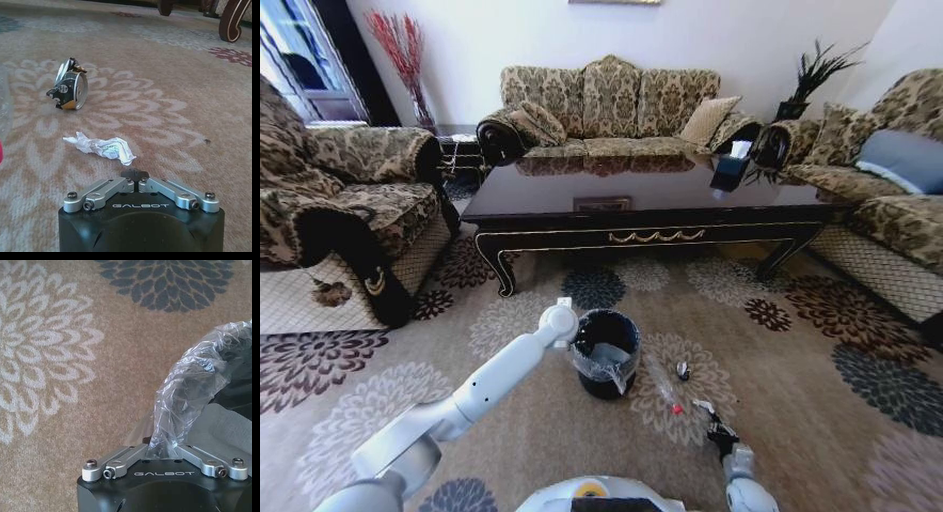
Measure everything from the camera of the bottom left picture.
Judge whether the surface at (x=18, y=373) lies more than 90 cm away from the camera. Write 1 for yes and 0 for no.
0
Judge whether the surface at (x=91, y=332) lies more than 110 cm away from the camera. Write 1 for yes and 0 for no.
0
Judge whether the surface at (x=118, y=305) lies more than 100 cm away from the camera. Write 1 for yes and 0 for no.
0
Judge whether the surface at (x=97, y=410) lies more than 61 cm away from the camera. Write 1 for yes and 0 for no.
0
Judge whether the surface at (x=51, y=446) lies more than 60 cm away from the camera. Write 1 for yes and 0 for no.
0
